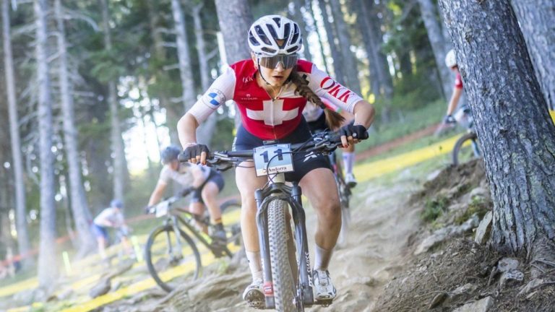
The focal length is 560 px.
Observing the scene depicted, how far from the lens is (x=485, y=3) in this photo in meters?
3.96

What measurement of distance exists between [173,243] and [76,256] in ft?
49.7

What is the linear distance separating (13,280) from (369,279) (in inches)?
790

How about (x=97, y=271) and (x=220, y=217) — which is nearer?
(x=220, y=217)

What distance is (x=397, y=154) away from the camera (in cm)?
1738

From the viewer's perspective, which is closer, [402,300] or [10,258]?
[402,300]

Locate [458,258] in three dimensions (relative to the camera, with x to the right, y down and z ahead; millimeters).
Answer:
(1389, 784, 4332)

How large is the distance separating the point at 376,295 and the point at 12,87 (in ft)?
73.7

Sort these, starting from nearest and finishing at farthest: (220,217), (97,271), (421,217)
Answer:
(421,217)
(220,217)
(97,271)

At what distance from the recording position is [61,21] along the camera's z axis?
2333 cm

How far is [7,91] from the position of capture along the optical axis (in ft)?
86.3

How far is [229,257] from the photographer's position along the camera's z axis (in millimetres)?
8484

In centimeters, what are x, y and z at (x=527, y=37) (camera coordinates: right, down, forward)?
(281, -133, 635)

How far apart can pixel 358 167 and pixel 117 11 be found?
1489 cm

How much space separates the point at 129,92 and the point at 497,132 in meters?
26.4

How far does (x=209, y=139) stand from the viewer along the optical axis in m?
23.0

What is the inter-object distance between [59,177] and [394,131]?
19.8 m

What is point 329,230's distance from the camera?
436 centimetres

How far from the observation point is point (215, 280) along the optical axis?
263 inches

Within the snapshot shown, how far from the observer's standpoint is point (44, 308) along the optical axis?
32.9ft

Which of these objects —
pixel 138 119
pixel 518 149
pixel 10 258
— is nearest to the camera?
pixel 518 149

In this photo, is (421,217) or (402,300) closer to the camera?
(402,300)

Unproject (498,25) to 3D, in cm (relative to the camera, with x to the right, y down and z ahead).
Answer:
(154, -91, 393)
